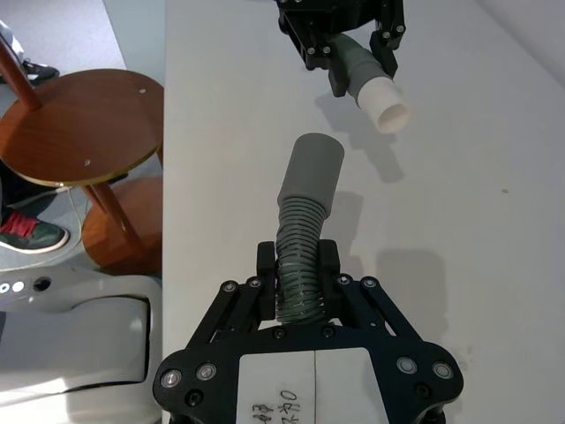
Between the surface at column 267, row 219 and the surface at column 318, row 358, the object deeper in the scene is the surface at column 267, row 219.
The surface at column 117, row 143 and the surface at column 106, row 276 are 23.4 cm apart.
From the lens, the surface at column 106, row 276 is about 60.7 cm away.
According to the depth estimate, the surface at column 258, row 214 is 28.9 cm from the camera.
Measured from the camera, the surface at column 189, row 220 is 28.9 cm away.
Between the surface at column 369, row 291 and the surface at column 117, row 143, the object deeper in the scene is the surface at column 117, row 143.
